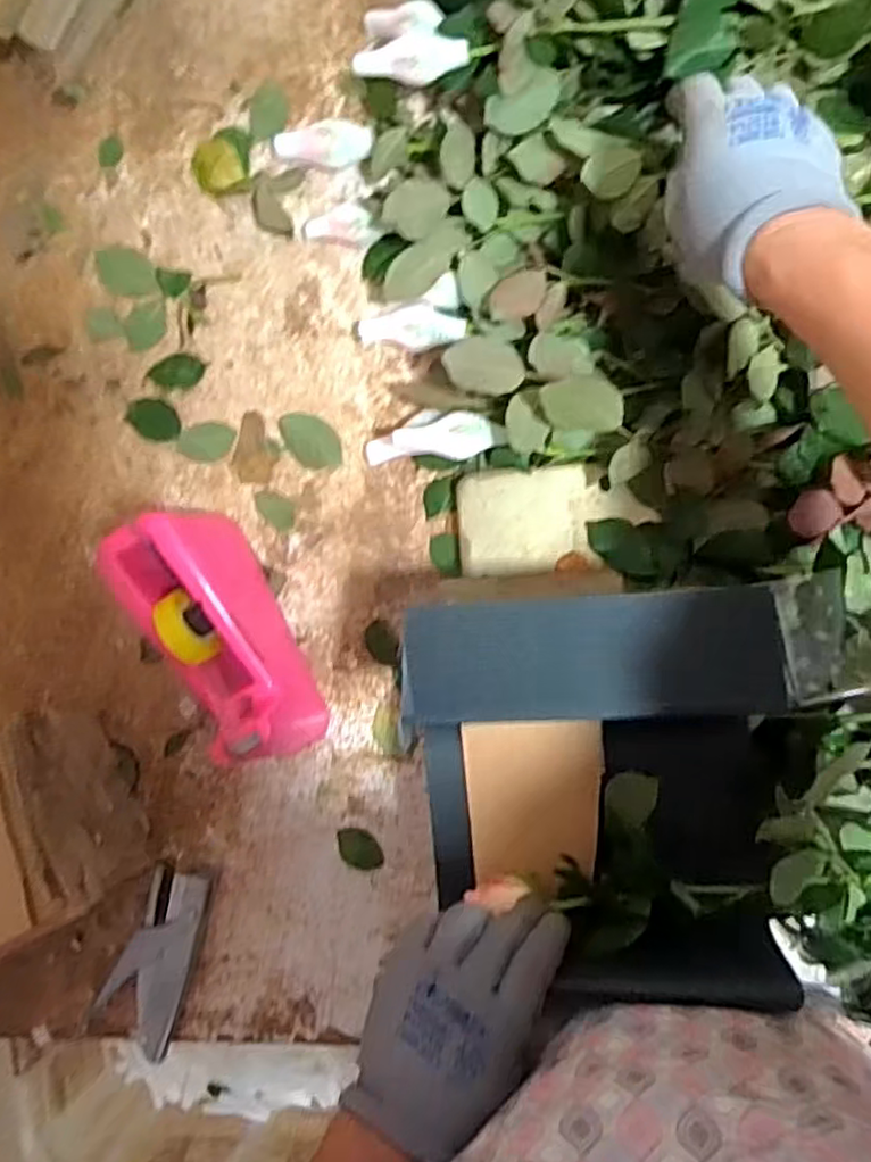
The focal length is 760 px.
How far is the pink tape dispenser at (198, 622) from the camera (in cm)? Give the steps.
Opposite edges: (144, 512), (296, 753)
Real size: about 21.2 cm
Size in pixels = sqrt((296 - 144)^2 + (753 - 512)^2) = 285 px
Depth = focal length * real size / size in pixels = 760 * 21.2 / 285 = 56.5 cm
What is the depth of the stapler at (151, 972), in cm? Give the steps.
Opposite edges: (207, 876), (144, 1057)
Real size: about 15.3 cm
Size in pixels = sqrt((207 - 144)^2 + (1057 - 876)^2) = 192 px
Depth = focal length * real size / size in pixels = 760 * 15.3 / 192 = 60.6 cm
